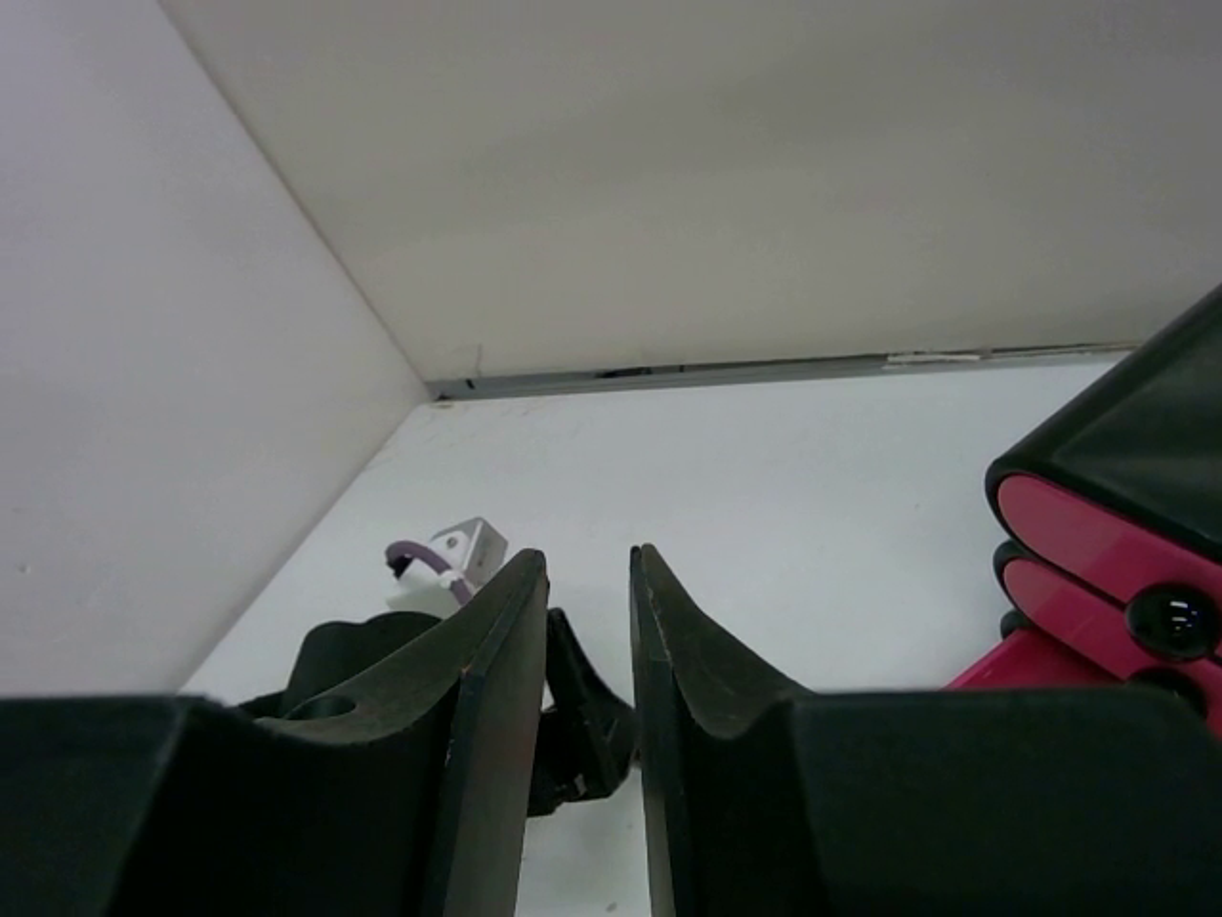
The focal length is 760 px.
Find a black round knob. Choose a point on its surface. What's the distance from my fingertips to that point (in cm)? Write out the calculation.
Where the fingertips would meet: pixel (588, 561), depth ≈ 14.9 cm
Black round knob: pixel (1173, 621), depth ≈ 26.8 cm
Ahead = object depth − fingertip depth = 26.8 − 14.9 = 11.9 cm
Right of the fingertips ≈ 20.6 cm
Down from the fingertips ≈ 3.8 cm
Total distance = √(ahead² + right² + down²) = √(11.9² + 20.6² + 3.8²) = 24.1 cm
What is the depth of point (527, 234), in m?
0.783
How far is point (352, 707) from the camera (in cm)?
7.3
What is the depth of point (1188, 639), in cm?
26.5
